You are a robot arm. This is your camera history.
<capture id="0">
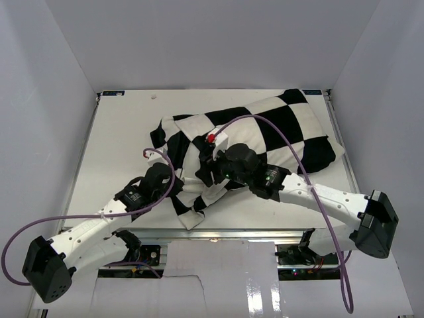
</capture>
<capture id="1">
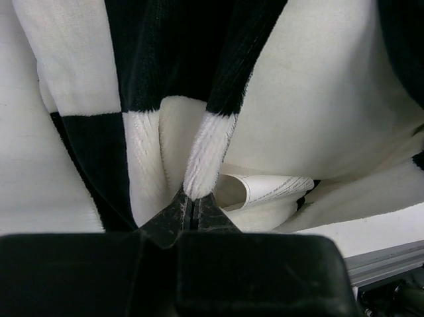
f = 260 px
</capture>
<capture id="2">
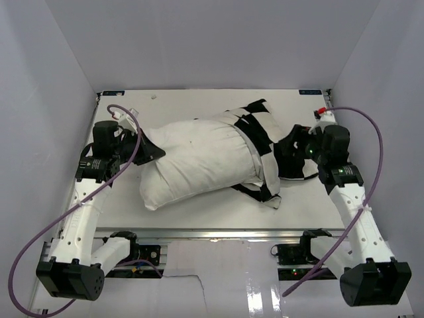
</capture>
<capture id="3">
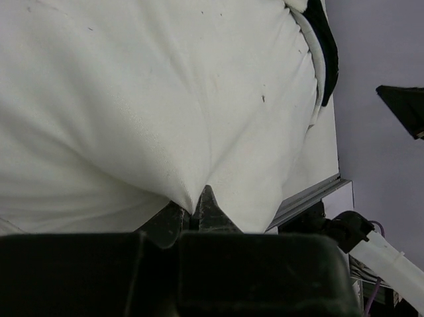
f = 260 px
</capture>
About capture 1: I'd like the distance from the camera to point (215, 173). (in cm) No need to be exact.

approx. 12 cm

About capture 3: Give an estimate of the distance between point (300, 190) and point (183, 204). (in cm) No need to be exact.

approx. 61 cm

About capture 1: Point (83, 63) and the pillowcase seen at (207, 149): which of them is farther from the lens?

point (83, 63)

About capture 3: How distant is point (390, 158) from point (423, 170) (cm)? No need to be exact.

approx. 8 cm

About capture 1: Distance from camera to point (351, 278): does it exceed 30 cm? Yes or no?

yes

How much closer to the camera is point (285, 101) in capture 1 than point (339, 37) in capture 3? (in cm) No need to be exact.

58 cm

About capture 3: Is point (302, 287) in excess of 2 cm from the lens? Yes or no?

yes

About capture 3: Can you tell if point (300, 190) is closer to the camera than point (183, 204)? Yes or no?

no

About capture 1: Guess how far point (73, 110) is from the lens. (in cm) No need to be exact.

approx. 18 cm

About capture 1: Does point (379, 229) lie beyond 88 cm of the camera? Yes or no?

no

